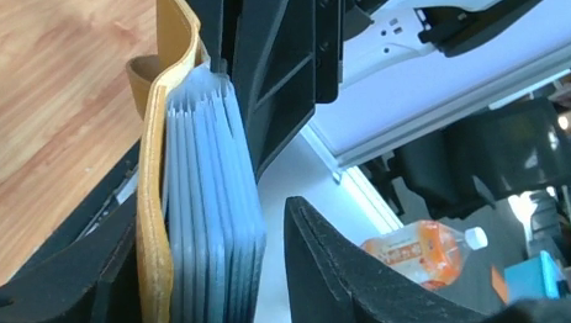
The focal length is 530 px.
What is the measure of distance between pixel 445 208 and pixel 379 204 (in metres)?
1.540

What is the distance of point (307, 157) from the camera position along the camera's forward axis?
37.66 inches

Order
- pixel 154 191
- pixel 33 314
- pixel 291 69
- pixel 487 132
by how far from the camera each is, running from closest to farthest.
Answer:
pixel 33 314, pixel 154 191, pixel 291 69, pixel 487 132

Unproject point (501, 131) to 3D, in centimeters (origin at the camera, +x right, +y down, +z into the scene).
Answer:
(105.6, -15.4, 274.4)

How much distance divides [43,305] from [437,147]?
275.1 centimetres

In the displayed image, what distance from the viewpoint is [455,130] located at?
9.237 feet

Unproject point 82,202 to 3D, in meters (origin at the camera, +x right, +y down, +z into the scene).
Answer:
(-0.216, 0.044, 0.549)

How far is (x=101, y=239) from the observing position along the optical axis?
0.323 ft

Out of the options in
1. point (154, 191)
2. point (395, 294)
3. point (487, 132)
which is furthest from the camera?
point (487, 132)

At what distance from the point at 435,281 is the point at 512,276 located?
3.658 meters

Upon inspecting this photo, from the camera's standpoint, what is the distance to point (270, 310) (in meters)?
0.720

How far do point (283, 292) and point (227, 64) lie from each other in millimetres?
621

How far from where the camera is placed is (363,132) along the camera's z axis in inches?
38.83

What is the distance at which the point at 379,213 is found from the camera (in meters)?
1.076

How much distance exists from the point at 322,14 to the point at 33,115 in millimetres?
437

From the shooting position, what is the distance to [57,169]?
539 millimetres

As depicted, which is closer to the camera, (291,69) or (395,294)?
(395,294)

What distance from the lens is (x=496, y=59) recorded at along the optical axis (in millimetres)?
852

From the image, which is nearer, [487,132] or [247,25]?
[247,25]

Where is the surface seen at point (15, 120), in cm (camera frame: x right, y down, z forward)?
(-27.8, -4.2, 52.0)

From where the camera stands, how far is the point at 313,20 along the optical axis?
20.0 centimetres

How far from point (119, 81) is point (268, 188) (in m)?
0.287
